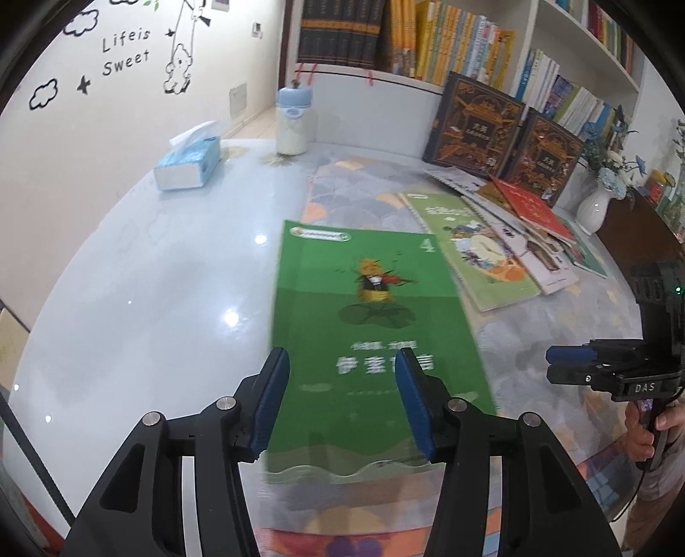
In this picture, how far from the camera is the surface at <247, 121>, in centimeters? 264.3 centimeters.
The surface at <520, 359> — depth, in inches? 8.9 inches.
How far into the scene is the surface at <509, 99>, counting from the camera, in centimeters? 38.0 centimeters.
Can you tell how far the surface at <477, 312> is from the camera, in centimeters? 25.9 centimeters.
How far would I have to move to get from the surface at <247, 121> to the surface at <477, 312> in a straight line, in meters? 3.400 meters.
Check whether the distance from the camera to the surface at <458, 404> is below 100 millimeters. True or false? True.
